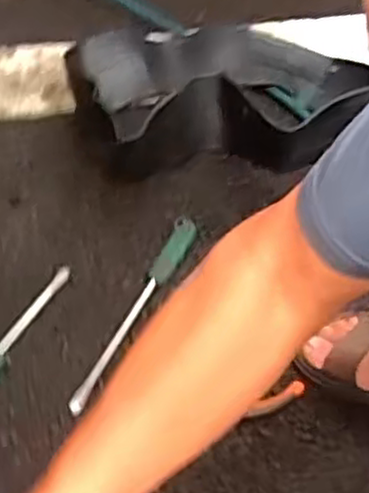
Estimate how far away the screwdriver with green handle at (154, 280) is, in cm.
82.7
